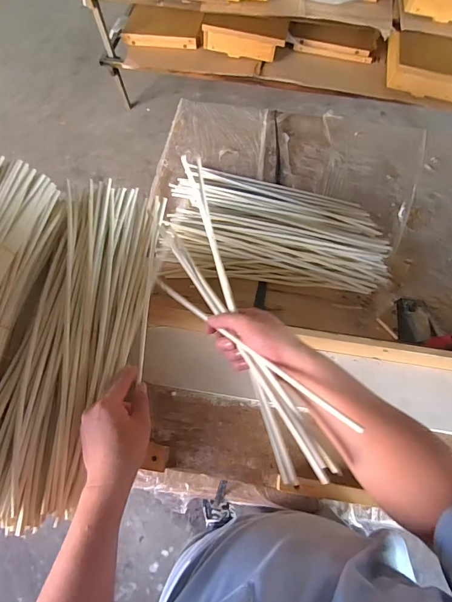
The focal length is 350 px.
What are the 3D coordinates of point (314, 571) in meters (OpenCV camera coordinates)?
(0.077, 0.235, 0.308)

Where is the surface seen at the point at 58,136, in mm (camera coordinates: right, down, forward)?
(-986, -968, 2081)

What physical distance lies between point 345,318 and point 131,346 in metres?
0.441

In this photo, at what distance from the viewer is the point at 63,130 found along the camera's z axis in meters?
2.101

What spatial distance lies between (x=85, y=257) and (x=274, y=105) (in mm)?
1992

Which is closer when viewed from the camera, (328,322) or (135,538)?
(328,322)

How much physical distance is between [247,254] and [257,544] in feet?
1.751

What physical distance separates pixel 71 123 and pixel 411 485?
7.969 feet

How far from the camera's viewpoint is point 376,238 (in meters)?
0.799

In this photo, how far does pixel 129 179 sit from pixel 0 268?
1641 mm

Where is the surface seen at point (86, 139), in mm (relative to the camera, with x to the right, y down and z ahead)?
(-817, -948, 2077)

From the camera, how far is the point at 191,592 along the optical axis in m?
0.341

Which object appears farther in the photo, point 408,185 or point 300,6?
point 300,6

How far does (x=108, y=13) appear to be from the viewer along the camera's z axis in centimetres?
191.0

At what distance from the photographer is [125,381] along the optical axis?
0.472 m

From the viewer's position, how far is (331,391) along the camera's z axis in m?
0.403

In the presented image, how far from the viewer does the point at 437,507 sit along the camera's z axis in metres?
0.336

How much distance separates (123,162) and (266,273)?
1523 mm

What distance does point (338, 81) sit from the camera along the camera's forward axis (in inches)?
71.86

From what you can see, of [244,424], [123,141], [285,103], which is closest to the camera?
[244,424]

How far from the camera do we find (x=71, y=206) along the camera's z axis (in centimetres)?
56.1

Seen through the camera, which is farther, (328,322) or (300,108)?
(300,108)

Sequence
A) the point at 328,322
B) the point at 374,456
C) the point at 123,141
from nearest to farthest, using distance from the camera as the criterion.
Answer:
the point at 374,456
the point at 328,322
the point at 123,141
